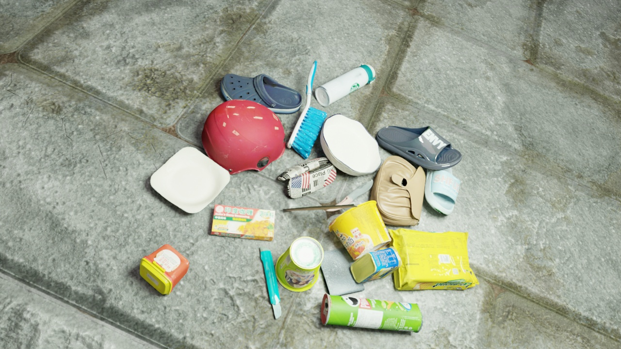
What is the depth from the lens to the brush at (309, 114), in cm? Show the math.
Edge pixels: (316, 61), (289, 148)
Physical size across the line of sight: about 27.3 cm
Apparent size = sqrt((316 - 289)^2 + (148 - 61)^2) = 91 px
Focal length: about 450 px
Distance = focal length * physical size / apparent size = 450 * 27.3 / 91 = 135.0 cm
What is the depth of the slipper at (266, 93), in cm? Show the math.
Edge pixels: (221, 81), (301, 101)
Physical size across the line of sight: about 24.8 cm
Apparent size = sqrt((301 - 221)^2 + (101 - 81)^2) = 82 px
Distance = focal length * physical size / apparent size = 450 * 24.8 / 82 = 136.1 cm
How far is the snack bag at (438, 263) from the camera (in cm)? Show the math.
Edge pixels: (393, 281), (478, 281)
Physical size across the line of sight: about 22.3 cm
Apparent size = 478 - 393 = 85 px
Distance = focal length * physical size / apparent size = 450 * 22.3 / 85 = 118.1 cm
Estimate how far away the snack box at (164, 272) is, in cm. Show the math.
Edge pixels: (144, 256), (177, 283)
Physical size across the line of sight: about 9.6 cm
Apparent size = sqrt((177 - 144)^2 + (283 - 256)^2) = 43 px
Distance = focal length * physical size / apparent size = 450 * 9.6 / 43 = 100.5 cm
